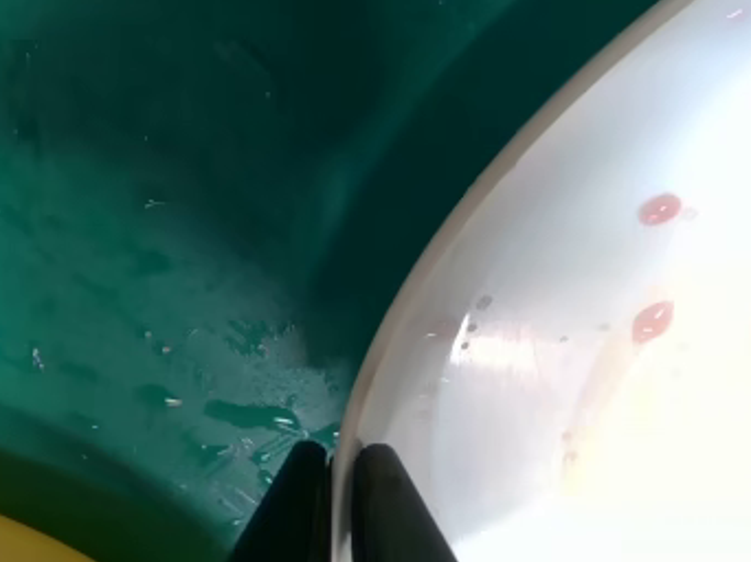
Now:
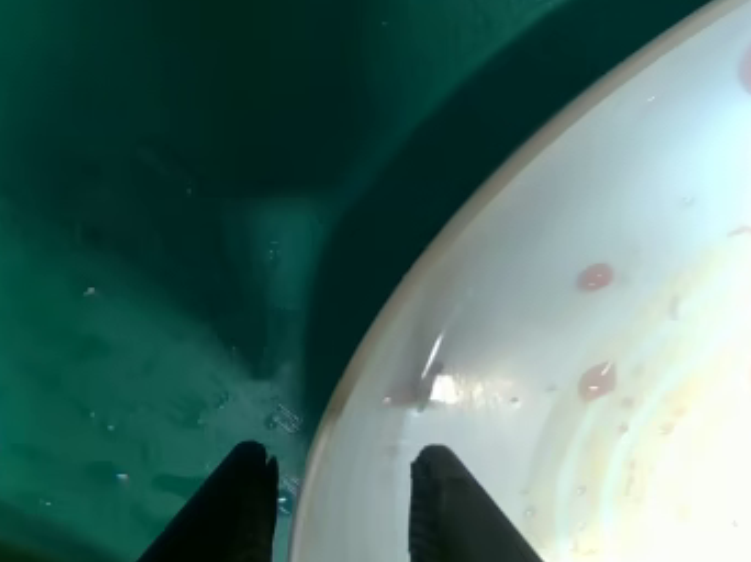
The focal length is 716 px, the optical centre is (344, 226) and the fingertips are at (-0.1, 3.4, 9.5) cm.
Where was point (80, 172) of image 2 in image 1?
[150, 70]
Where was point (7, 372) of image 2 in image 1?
[62, 285]
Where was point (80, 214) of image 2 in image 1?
[147, 116]
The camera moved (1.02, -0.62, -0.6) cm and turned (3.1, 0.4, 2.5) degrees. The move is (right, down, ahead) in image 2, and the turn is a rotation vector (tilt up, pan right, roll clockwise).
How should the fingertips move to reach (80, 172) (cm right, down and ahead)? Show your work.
Same point in image 1: (150, 70)
Lens distortion: small
Without the rotation = (150, 70) rotated by (-3.1, -0.4, -2.5) degrees = (141, 118)
Shift in x = 141 - 80 = 61 px
Pixels from centre = 141 - 344 = -203 px
Depth = (focal length * move right - pixels from centre * move ahead) / shift = (716 * 1.02 - (-203) * (-0.6)) / 61 = (730.32 - 121.8) / 61 = 608.52 / 61 = 10.0 cm
Right of the camera = (x - centre x) * depth / focal length = (80 - 344) * 10.0 / 716 = -3.7 cm
Down from the camera = (y - centre y) * depth / focal length = (172 - 226) * 10.0 / 716 = -0.8 cm
From the fingertips = (right, down, depth) - fingertips = (-3.7, -0.8, 10.0) - (-0.1, 3.4, 9.5) = (-3.6, -4.2, 0.5) cm
Would the fingertips close on that exact spot? no
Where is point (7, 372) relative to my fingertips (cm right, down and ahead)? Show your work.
Same point in image 1: (62, 285)
Lens distortion: small
Without the rotation = (62, 285) rotated by (-3.1, -0.4, -2.5) degrees = (58, 337)
Shift in x = 58 - 7 = 51 px
Pixels from centre = 58 - 344 = -286 px
Depth = (focal length * move right - pixels from centre * move ahead) / shift = (716 * 1.02 - (-286) * (-0.6)) / 51 = (730.32 - 171.6) / 51 = 558.72 / 51 = 11.0 cm
Right of the camera = (x - centre x) * depth / focal length = (7 - 344) * 11.0 / 716 = -5.2 cm
Down from the camera = (y - centre y) * depth / focal length = (372 - 226) * 11.0 / 716 = 2.2 cm
From the fingertips = (right, down, depth) - fingertips = (-5.2, 2.2, 11.0) - (-0.1, 3.4, 9.5) = (-5.1, -1.2, 1.5) cm
Would the fingertips close on that exact spot? no
